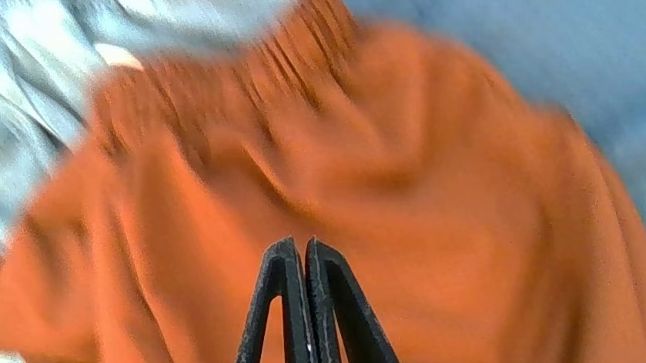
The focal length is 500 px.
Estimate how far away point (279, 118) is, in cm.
22.9
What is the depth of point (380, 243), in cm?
23.5
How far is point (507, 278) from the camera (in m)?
0.233
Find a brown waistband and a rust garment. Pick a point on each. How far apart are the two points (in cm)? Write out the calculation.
Brown waistband: at (185, 87), depth ≈ 22.7 cm
Rust garment: at (353, 137), depth ≈ 23.0 cm
Offset in the image plane ≈ 8.1 cm
Depth offset = 23.0 − 22.7 = 0.3 cm
Distance = √(offset in the image plane² + depth offset²) = √(8.1² + 0.3²) = 8.1 cm
